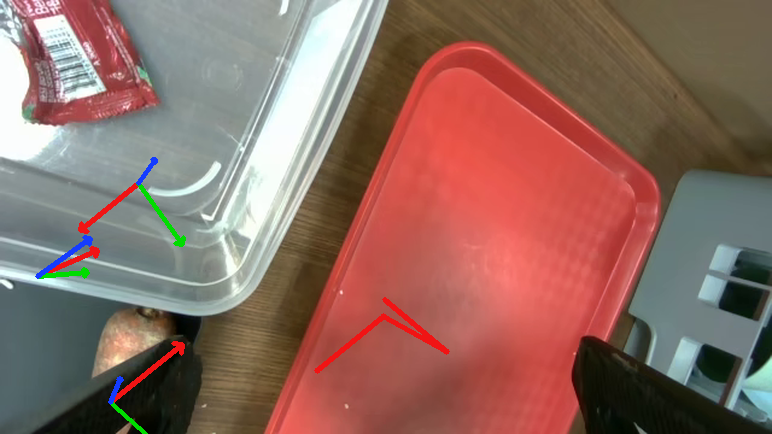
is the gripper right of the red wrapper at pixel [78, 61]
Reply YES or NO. YES.
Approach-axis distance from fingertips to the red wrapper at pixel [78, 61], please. Approximately 4.7 in.
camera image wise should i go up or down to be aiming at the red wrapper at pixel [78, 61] Up.
